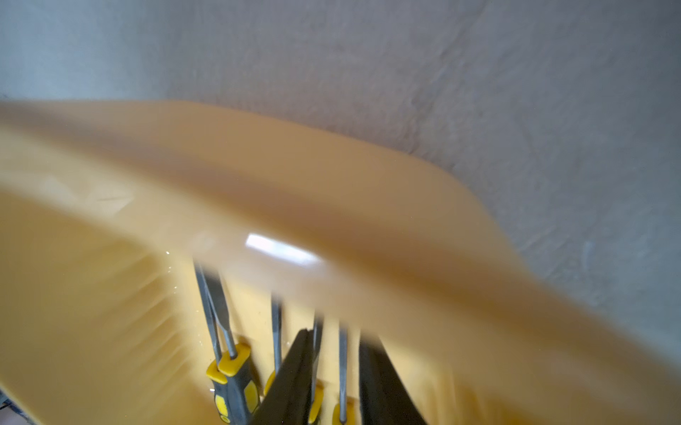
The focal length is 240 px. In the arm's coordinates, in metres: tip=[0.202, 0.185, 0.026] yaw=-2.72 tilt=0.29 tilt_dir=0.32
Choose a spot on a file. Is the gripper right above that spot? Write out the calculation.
File: pixel (343, 353)
Where the gripper would land: (348, 313)
Offset right in the image ≈ -0.001 m
Offset up in the image ≈ -0.022 m
Image right, in the arm's axes = (cos(yaw), sin(yaw)) = (cos(-2.72), sin(-2.72)) = (-0.912, -0.409)
Image up, in the arm's axes = (-sin(yaw), cos(yaw)) = (0.409, -0.912)
Move = offset right × image right + offset up × image up = -0.001 × (-0.912, -0.409) + (-0.022) × (0.409, -0.912) = (-0.008, 0.020) m
Target = tip + move = (0.202, 0.185) + (-0.008, 0.020) = (0.194, 0.205) m
Length of the move = √((-0.008)² + 0.020²) = 0.022 m
Lined up (within 0.02 m)? 0.022 ≥ 0.02, so no
